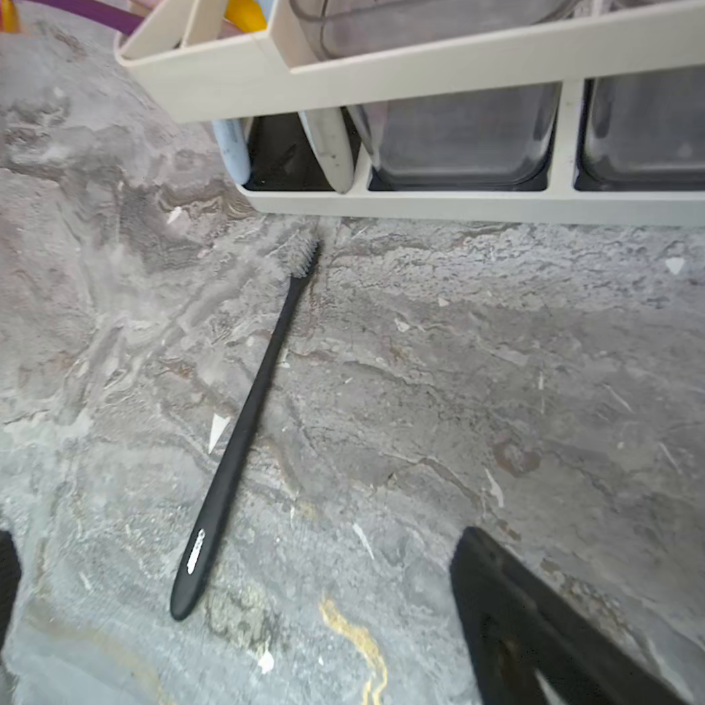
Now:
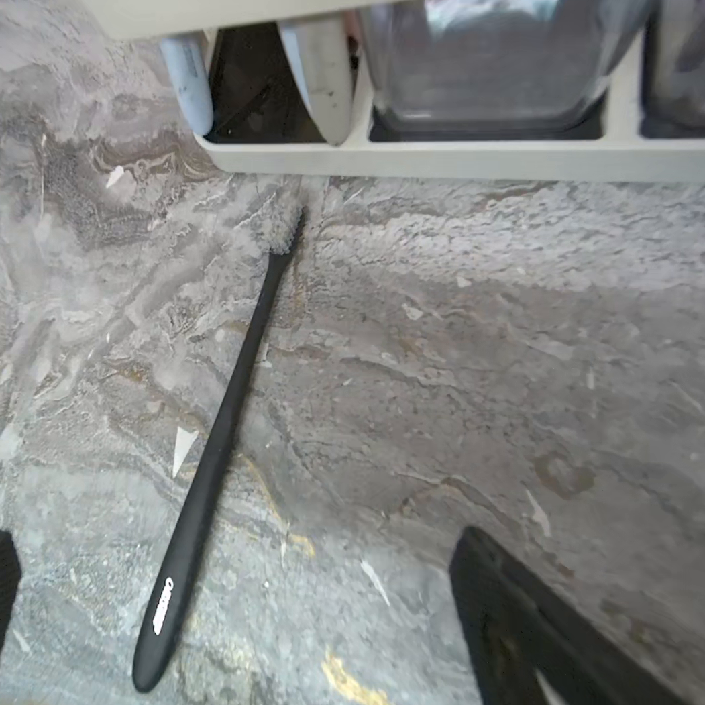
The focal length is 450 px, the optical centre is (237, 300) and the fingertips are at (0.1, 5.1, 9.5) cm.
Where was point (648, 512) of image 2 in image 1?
[582, 489]
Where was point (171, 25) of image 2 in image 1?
[215, 115]
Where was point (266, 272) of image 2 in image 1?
[288, 292]
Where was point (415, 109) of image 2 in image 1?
[401, 167]
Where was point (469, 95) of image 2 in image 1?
[445, 156]
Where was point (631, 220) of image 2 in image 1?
[578, 254]
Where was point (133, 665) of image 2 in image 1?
[171, 601]
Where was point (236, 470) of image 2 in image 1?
[258, 449]
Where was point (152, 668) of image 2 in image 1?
[185, 602]
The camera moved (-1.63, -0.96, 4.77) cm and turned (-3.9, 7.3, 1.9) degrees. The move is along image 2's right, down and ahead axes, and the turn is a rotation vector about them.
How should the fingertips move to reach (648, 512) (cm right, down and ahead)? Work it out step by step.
Match in image 1: (582, 489)
Lens distortion: small
Corrected for the turn = (582, 489) rotated by (3.9, -7.3, -1.9) degrees = (497, 431)
Disparity in x = 497 − 648 = -151 px
Pixels from centre = 497 − 237 = 260 px
Depth = (focal length × move right − pixels from centre × move ahead) ÷ disparity = (450 × (-1.63) − 260 × 4.77) ÷ (-151) = (-733.5 − 1240.2) ÷ (-151) = -1973.7 ÷ (-151) = 13.1 cm
Right of the camera ≈ 12.0 cm
Down from the camera ≈ 5.7 cm
From the fingertips = (right, down, depth) − fingertips = (12.0, 5.7, 13.1) − (0.1, 5.1, 9.5) = (11.9, 0.6, 3.6) cm
If I closed now, would that point be between the fingertips? no
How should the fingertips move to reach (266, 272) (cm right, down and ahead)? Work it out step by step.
Match in image 1: (288, 292)
Lens distortion: small
Corrected for the turn = (288, 292) rotated by (3.9, -7.3, -1.9) degrees = (230, 261)
Disparity in x = 230 − 266 = -36 px
Pixels from centre = 230 − 237 = -7 px
Depth = (focal length × move right − pixels from centre × move ahead) ÷ disparity = (450 × (-1.63) − (-7) × 4.77) ÷ (-36) = (-733.5 − (-33.39)) ÷ (-36) = -700.11 ÷ (-36) = 19.4 cm
Right of the camera = (x − centre x) × depth ÷ focal length = (266 − 237) × 19.4 ÷ 450 = 1.3 cm
Down from the camera = (y − centre y) × depth ÷ focal length = (272 − 300) × 19.4 ÷ 450 = -1.2 cm
From the fingertips = (right, down, depth) − fingertips = (1.3, -1.2, 19.4) − (0.1, 5.1, 9.5) = (1.2, -6.3, 9.9) cm
If I closed now, would that point be between the fingertips? no
